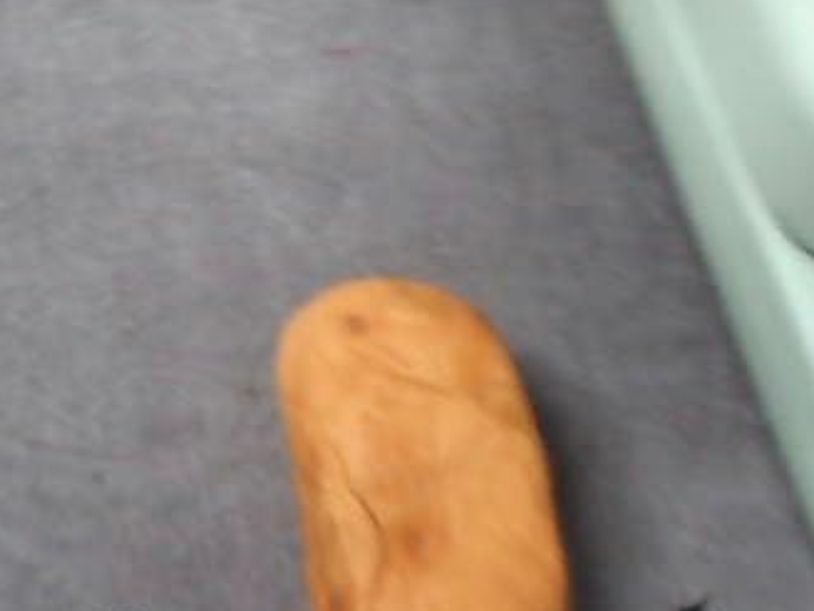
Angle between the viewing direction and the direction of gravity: 26 degrees
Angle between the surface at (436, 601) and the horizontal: 5 degrees
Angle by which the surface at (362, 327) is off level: 22 degrees
